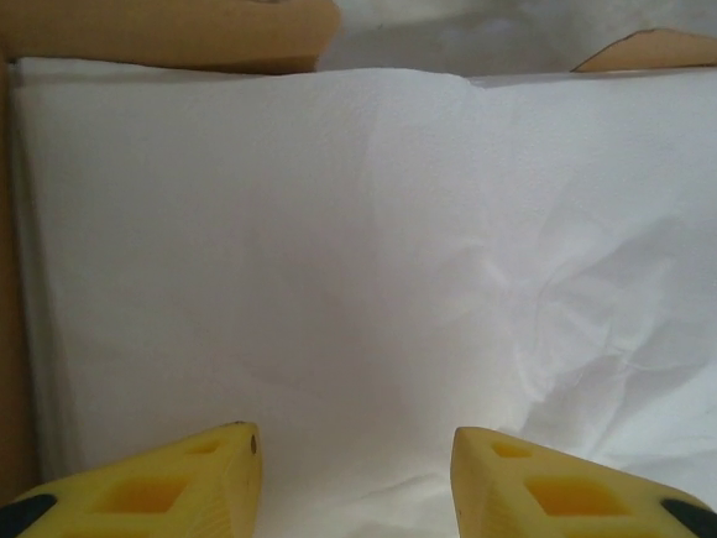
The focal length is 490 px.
How far does the camera sit from the napkins at (338, 244)?

Roughly 102 mm from the viewpoint.

How far is pixel (188, 511) from where the picture was taken?

Around 61 mm.

Let me know the depth of pixel (580, 450).

About 114 mm.

How far off is pixel (58, 69) from whoever took this picture?

Close to 87 mm.

